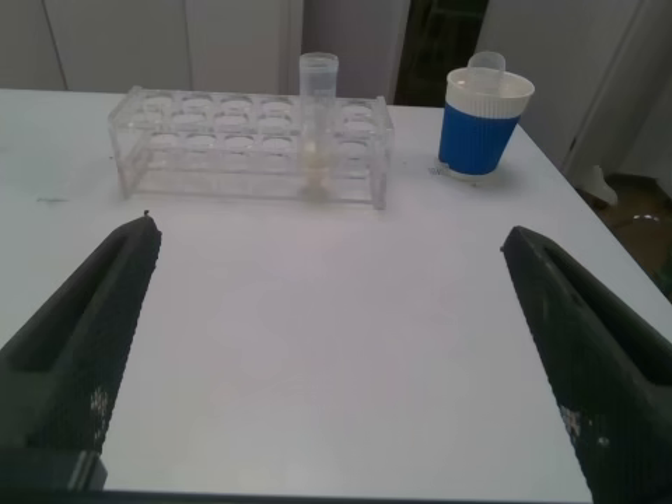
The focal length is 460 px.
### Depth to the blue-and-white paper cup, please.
404 millimetres

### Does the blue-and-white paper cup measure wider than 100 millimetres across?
No

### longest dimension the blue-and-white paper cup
98 millimetres

